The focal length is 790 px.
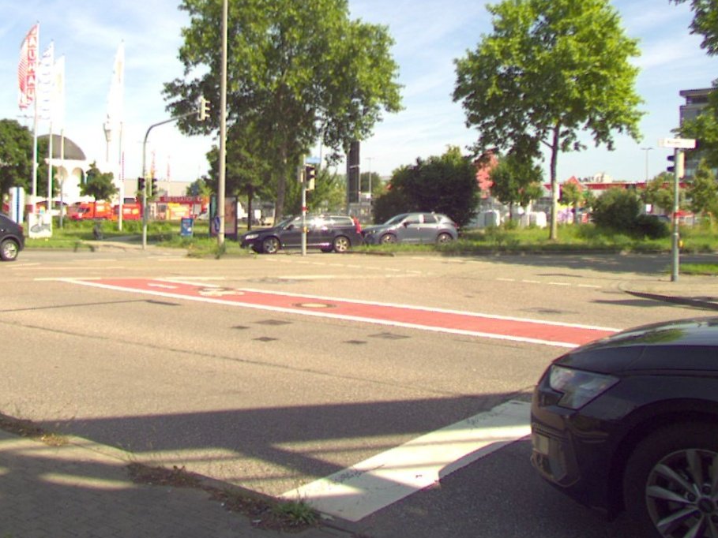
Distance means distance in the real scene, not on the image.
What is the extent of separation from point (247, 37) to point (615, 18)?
17355mm

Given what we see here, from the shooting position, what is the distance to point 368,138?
3951 cm

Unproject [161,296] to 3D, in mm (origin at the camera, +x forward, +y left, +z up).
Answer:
(14526, 3695, -511)

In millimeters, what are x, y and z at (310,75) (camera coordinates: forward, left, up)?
(33002, 2074, 8005)

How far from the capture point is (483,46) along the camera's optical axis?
39038 millimetres

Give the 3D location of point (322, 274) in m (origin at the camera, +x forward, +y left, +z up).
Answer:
(21.46, 1.02, -0.14)

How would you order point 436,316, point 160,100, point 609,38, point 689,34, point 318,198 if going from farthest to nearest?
point 318,198
point 609,38
point 160,100
point 689,34
point 436,316

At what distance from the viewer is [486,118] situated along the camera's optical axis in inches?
1757

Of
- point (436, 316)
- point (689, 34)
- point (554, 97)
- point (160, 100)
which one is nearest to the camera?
point (436, 316)

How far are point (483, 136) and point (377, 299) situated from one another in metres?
32.5

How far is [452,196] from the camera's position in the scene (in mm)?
47361

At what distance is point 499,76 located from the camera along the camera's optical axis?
4037cm

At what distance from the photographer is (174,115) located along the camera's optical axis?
36.0 metres

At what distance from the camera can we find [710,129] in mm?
47277

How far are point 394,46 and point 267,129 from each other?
7.65 meters

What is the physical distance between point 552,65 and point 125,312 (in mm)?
30023

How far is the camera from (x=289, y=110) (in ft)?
117

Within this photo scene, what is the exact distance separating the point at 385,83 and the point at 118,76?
64.1 ft

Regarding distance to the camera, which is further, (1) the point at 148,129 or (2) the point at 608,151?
(2) the point at 608,151

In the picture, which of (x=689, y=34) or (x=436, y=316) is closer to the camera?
(x=436, y=316)

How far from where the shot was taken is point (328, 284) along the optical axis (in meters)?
18.3

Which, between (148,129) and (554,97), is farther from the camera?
(554,97)

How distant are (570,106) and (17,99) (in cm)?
2975
